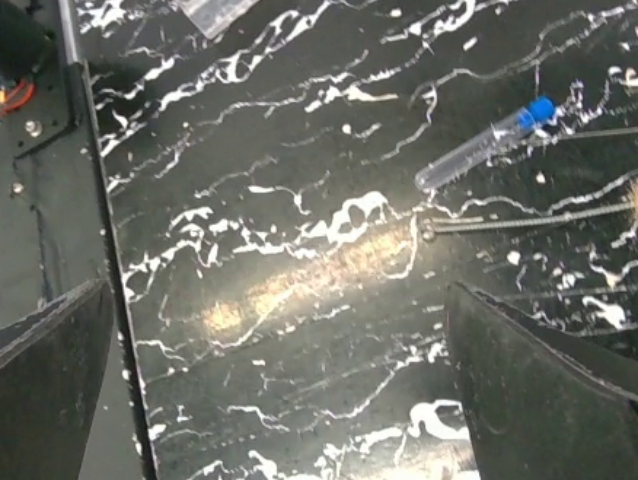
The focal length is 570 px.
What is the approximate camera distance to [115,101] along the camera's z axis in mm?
469

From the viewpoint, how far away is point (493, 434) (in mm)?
118

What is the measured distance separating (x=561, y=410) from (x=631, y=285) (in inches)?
9.68

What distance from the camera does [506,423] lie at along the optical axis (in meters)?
0.111

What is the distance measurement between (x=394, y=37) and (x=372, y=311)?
18.7 centimetres

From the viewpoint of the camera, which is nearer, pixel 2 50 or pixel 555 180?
pixel 555 180

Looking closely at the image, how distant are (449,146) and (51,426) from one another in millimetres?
296

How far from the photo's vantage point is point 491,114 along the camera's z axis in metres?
0.351

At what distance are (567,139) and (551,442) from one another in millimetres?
276

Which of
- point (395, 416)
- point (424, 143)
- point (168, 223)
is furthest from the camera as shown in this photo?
point (168, 223)

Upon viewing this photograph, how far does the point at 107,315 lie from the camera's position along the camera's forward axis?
0.470ft

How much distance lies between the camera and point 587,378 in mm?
86

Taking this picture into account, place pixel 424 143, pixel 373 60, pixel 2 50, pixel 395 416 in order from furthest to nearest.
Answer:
pixel 2 50 > pixel 373 60 > pixel 424 143 > pixel 395 416

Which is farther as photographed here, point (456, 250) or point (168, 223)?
point (168, 223)

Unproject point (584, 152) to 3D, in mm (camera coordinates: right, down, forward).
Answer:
(149, -49, 327)

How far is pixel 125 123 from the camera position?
1.500 ft

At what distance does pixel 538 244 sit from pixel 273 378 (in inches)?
6.88

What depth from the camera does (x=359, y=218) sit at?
1.195ft

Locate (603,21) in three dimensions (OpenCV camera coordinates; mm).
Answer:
(168, -130, 342)

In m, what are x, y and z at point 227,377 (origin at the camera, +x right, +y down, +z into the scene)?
(-0.059, 0.088, 0.368)

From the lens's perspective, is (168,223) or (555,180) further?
(168,223)

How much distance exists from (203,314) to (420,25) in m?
0.244

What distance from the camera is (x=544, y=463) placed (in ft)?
0.317
